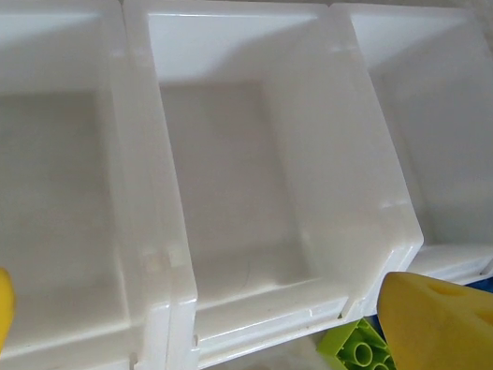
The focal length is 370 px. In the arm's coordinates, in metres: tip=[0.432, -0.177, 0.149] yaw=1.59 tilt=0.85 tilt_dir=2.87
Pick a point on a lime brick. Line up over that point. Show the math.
Lime brick: at (358, 355)
Spot straight below the gripper: (151, 288)
Gap right in the picture ≈ 0.143 m
Gap up in the picture ≈ -0.038 m
Picture right, in the arm's axes = (cos(yaw), sin(yaw)) = (cos(1.59), sin(1.59)) = (-0.019, 1.000)
Picture up, in the arm's axes = (-sin(yaw), cos(yaw)) = (-1.000, -0.019)
Move = gap right × picture right + gap up × picture up = 0.143 × (-0.019, 1.000) + (-0.038) × (-1.000, -0.019) = (0.035, 0.144) m
New position = tip + move = (0.432, -0.177) + (0.035, 0.144) = (0.467, -0.033) m
Length of the move = √(0.035² + 0.144²) = 0.148 m
Lined up to begin with (within 0.02 m)? 0.148 ≥ 0.02, so no
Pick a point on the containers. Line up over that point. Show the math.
Containers: at (152, 236)
Spot straight below the gripper: (151, 288)
Gap right in the picture ≈ -0.001 m
Gap up in the picture ≈ 0.020 m
Picture right, in the arm's axes = (cos(yaw), sin(yaw)) = (cos(1.59), sin(1.59)) = (-0.019, 1.000)
Picture up, in the arm's axes = (-sin(yaw), cos(yaw)) = (-1.000, -0.019)
Move = gap right × picture right + gap up × picture up = -0.001 × (-0.019, 1.000) + 0.020 × (-1.000, -0.019) = (-0.020, -0.001) m
New position = tip + move = (0.432, -0.177) + (-0.020, -0.001) = (0.412, -0.178) m
Length of the move = √((-0.020)² + (-0.001)²) = 0.02002 m
Lined up to begin with (within 0.02 m)? 0.02002 ≥ 0.02, so no
